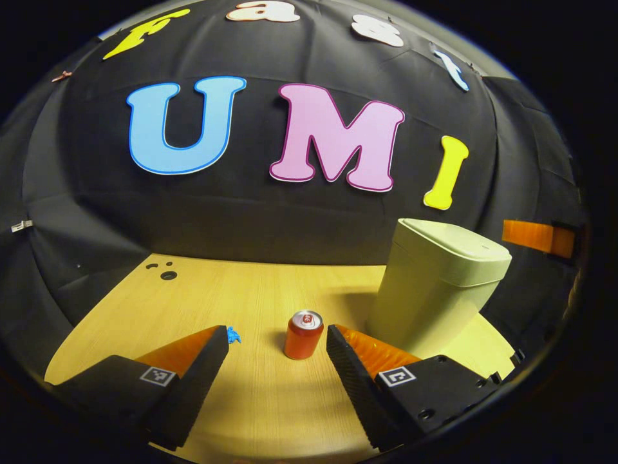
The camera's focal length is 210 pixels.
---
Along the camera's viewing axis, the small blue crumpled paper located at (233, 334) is 0.358 m out.
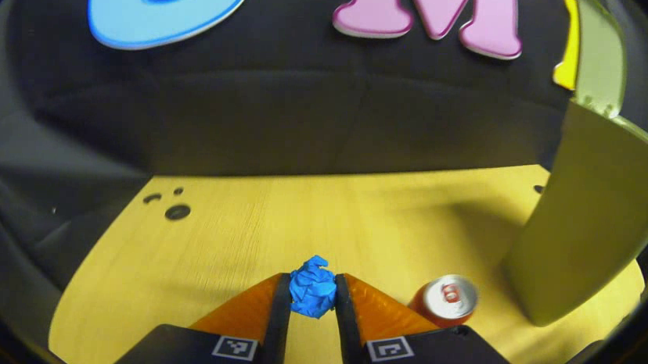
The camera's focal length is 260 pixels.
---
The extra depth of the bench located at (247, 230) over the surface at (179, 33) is 0.144 m.
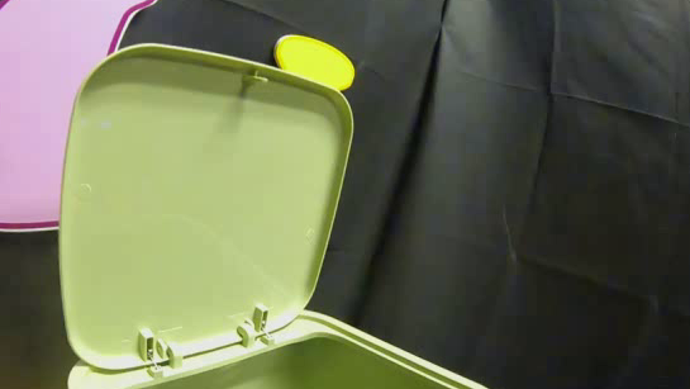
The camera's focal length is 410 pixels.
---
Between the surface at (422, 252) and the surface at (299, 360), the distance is 0.525 m.
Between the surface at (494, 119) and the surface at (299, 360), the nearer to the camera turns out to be the surface at (299, 360).
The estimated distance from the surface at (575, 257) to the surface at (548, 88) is 0.358 m.
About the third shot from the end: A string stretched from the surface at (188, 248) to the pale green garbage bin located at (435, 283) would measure 0.664 m.
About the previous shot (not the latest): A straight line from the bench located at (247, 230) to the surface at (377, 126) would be 0.305 m long.
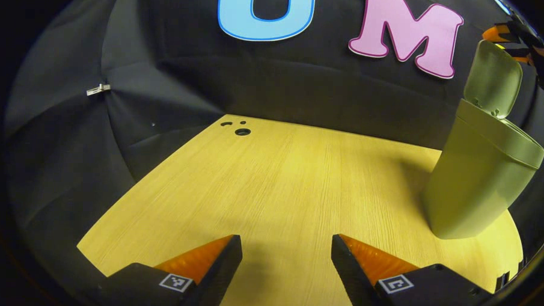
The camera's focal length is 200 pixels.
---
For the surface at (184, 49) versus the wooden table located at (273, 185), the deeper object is the surface at (184, 49).
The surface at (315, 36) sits 0.446 m from the camera.
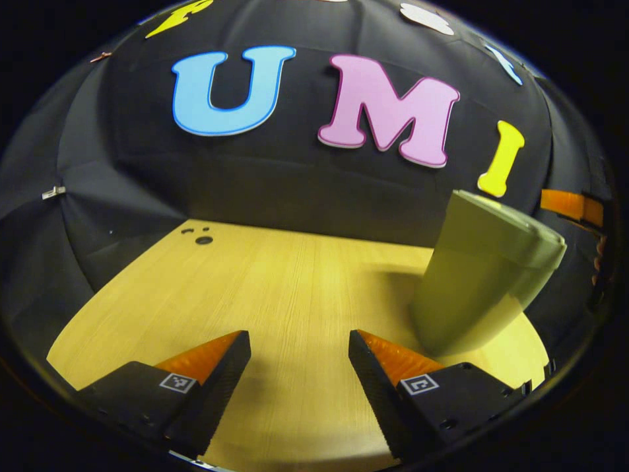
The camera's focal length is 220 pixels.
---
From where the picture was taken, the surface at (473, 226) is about 0.235 m away.
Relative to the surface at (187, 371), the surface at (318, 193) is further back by 0.494 m.
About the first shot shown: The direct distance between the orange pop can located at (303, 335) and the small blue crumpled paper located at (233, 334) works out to 0.167 m.
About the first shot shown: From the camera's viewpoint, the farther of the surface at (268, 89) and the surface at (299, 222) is the surface at (299, 222).
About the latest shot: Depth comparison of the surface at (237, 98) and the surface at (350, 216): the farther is the surface at (350, 216).
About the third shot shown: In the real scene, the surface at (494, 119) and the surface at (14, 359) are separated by 0.872 m, point to point.
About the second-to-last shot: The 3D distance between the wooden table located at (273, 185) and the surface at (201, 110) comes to 0.474 m.
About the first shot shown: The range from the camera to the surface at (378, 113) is 0.470 m.
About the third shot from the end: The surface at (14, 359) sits 0.303 m from the camera.
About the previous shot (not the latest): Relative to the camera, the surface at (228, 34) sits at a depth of 0.482 m.
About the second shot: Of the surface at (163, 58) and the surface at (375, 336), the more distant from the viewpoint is the surface at (163, 58).
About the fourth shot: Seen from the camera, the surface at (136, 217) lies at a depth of 0.300 m.
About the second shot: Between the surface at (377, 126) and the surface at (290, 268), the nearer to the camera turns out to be the surface at (290, 268).
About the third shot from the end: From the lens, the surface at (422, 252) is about 0.796 m away.
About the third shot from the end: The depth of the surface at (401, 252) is 0.818 m.
